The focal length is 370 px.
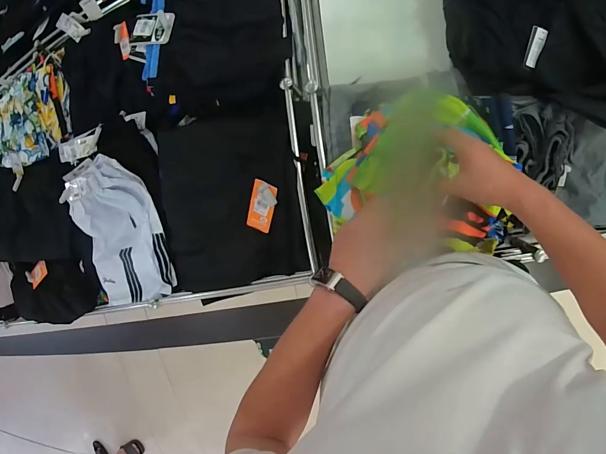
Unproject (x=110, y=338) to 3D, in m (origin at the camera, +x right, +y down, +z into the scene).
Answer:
(-1.228, 0.624, 1.984)

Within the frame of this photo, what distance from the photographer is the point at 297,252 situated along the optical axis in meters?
0.69

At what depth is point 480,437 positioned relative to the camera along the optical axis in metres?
0.18

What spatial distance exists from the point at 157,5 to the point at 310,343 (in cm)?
63.0

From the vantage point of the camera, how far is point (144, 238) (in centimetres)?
76.2

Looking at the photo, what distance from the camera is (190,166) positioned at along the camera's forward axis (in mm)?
745

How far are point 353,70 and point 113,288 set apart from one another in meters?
0.75

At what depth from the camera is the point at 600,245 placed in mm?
304

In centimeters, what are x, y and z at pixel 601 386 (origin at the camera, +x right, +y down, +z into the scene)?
(20.6, 11.3, 17.9)

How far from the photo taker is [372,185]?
0.62 metres

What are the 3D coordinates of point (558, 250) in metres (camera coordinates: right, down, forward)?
(0.288, 0.022, 0.348)

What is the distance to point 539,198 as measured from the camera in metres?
0.36

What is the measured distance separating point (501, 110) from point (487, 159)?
0.20 meters

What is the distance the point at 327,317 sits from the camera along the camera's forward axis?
41.0cm

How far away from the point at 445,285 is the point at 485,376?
5.40 inches

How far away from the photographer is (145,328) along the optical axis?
1.86 meters
